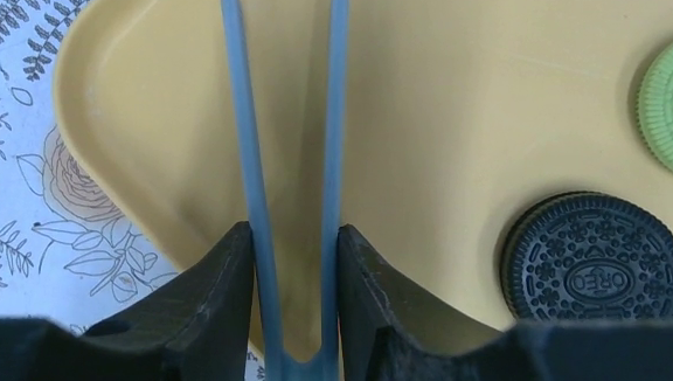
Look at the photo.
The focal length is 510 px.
How far off is the surface at 624,124 from whoever took this picture? In millimetres, please. Leave out the unit.
150
How far off is the surface at 158,207 from whoever took this picture? In millimetres, please. Leave out the unit.
157
How far off is the surface at 528,150 from whoever took this picture? In millimetres, please. Leave out the unit.
151
How far off is the surface at 137,246 from whoever took this picture? In millimetres, please. Leave out the unit.
160
How far off is the surface at 25,129 from whoever took this picture? In millimetres, please. Leave out the unit.
162
How far off is the surface at 621,186 from whoever took this picture? In millimetres, please. Leave out the unit.
150
Camera distance of the surface at 522,306? In millimetres, please. Leave out the unit.
141
